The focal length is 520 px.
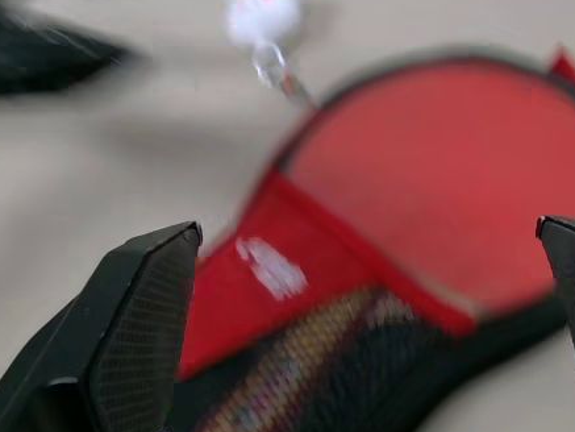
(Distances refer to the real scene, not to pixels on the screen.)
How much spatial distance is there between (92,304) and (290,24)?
29.2cm

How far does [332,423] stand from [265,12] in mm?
244

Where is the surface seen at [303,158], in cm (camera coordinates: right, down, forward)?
(0.8, -2.9, 26.1)

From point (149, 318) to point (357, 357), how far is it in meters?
0.14

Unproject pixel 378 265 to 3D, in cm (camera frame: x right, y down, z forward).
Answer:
(3.9, 2.1, 22.5)

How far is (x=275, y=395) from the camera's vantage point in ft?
0.68

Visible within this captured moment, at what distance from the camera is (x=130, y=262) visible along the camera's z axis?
78 mm

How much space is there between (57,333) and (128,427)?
0.02 meters

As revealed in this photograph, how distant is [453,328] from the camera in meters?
0.21

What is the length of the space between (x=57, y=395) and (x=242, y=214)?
19.2 cm

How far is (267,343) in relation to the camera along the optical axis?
21.6 cm

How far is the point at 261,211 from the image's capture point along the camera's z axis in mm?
247

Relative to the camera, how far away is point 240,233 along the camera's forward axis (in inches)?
9.56

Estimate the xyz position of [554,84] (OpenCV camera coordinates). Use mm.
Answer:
(138, -68, 258)

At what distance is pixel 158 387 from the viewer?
0.08m

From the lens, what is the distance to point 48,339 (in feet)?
0.22

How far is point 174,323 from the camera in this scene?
3.53 inches

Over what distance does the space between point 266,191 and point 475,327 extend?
0.369 feet
